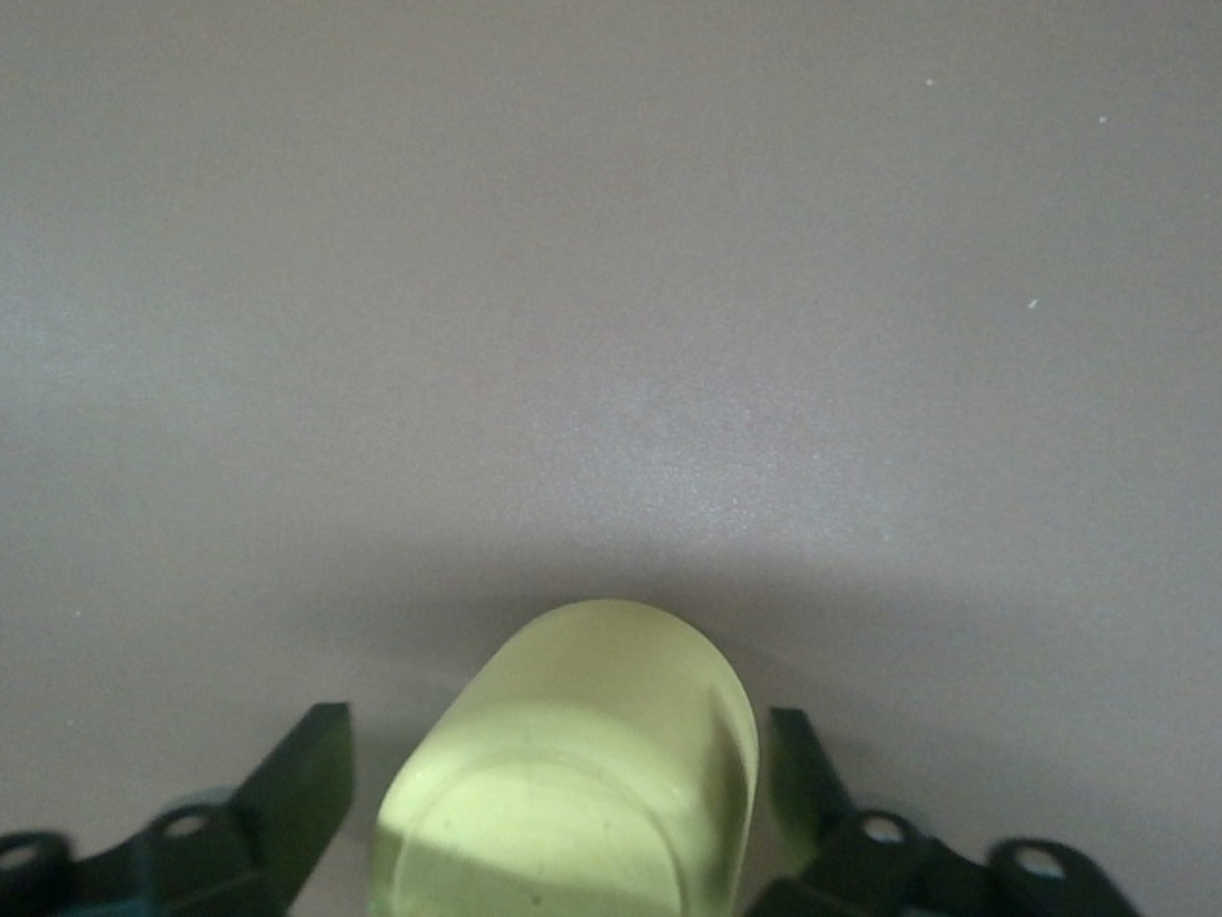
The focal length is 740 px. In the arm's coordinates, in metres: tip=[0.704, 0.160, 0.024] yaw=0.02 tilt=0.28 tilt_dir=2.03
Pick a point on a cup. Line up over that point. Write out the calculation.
Cup: at (573, 763)
Going straight down, the gripper lands at: (567, 730)
Error right in the image ≈ 0.011 m
Error up in the image ≈ 0.008 m (measured parallel to the ground, though from here the point appears below the landing spot)
Image right, in the arm's axes = (cos(yaw), sin(yaw)) = (cos(0.02), sin(0.02)) = (1.000, 0.020)
Image up, in the arm's axes = (-sin(yaw), cos(yaw)) = (-0.020, 1.000)
Move = error right × image right + error up × image up = 0.011 × (1.000, 0.020) + 0.008 × (-0.020, 1.000) = (0.011, 0.008) m
Goal = tip + move = (0.704, 0.160) + (0.011, 0.008) = (0.715, 0.168) m
Distance to move = √(0.011² + 0.008²) = 0.014 m
Lined up before moving (within 0.02 m)? 0.014 < 0.02, so yes
